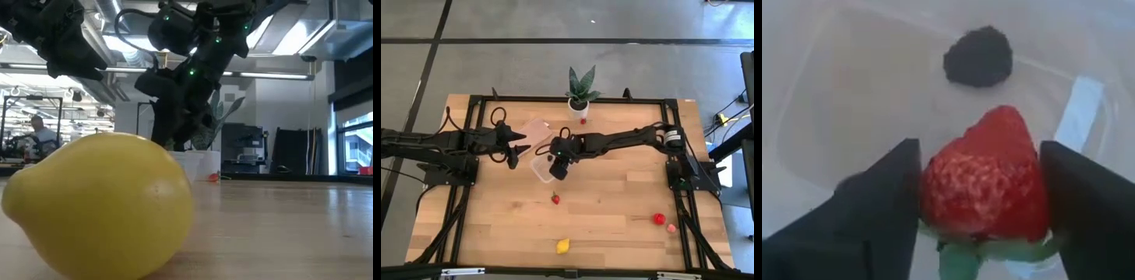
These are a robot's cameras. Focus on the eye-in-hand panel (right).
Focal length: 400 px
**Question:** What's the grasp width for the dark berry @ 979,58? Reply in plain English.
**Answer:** The width across the dark berry @ 979,58 works out to 2.6 cm.

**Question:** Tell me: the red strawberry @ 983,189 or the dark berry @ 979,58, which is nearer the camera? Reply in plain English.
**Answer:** From the camera's viewpoint, the closer of the red strawberry @ 983,189 and the dark berry @ 979,58 is the red strawberry.

